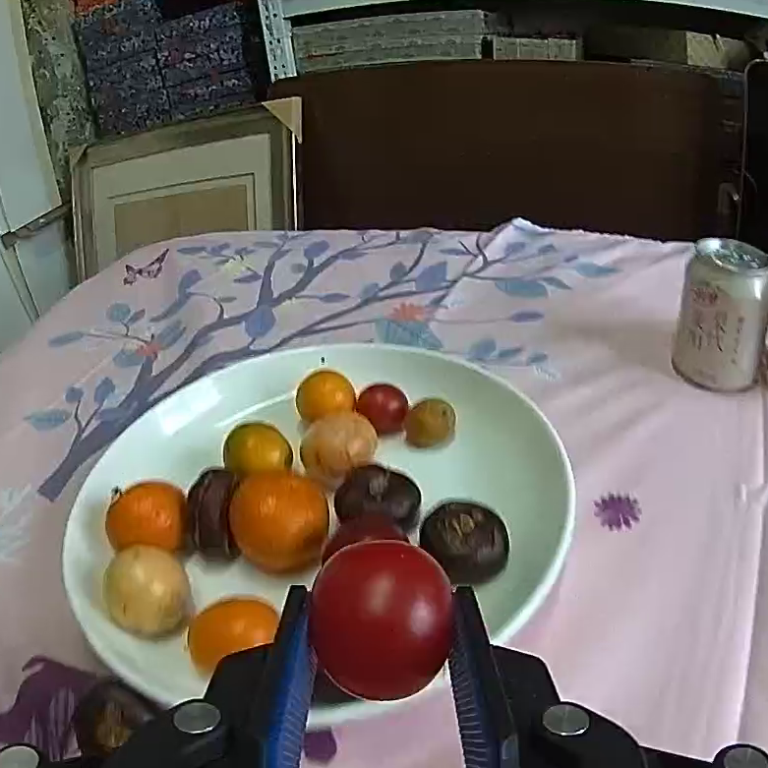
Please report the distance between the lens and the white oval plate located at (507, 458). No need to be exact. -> Around 32 cm.
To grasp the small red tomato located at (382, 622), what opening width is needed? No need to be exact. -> Around 3 cm.
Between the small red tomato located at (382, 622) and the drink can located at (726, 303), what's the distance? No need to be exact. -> Around 33 cm.
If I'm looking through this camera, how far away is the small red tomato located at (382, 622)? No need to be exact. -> Around 11 cm.
